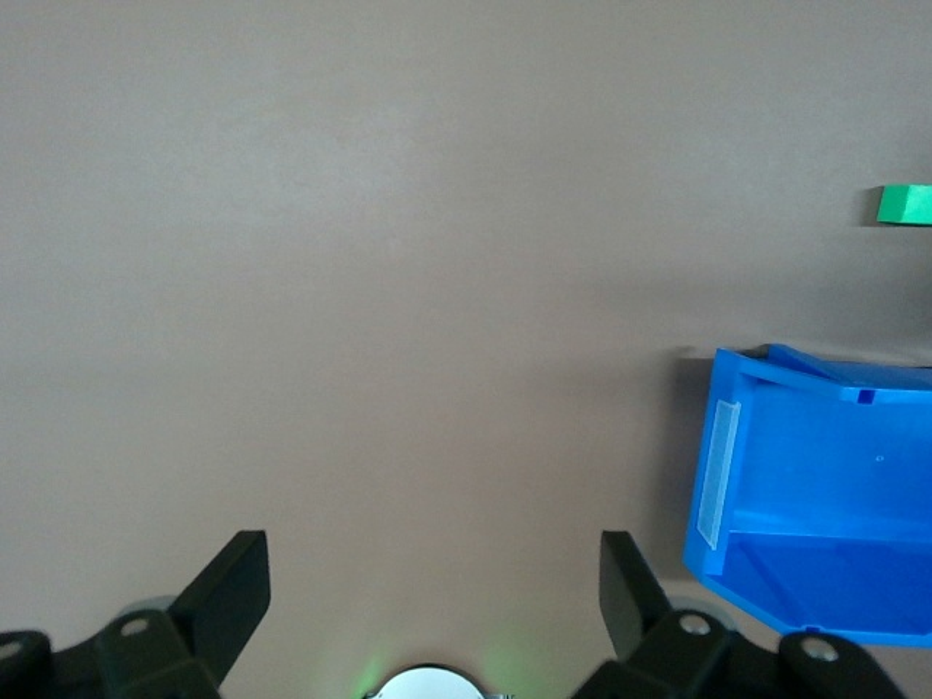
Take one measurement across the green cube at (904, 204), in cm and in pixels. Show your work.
Real span: about 3.7 cm
Endpoints: (904, 184), (904, 223)
Span in the image = 223 - 184 = 39 px
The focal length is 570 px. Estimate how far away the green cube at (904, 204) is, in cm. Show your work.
Depth = focal length * real span / span in the image = 570 * 3.7 / 39 = 54.1 cm
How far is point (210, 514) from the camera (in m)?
0.667
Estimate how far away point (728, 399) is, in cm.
54.9
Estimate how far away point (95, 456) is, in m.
0.655
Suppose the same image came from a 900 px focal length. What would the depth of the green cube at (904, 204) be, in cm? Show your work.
Depth = focal length * real span / span in the image = 900 * 3.7 / 39 = 85.4 cm
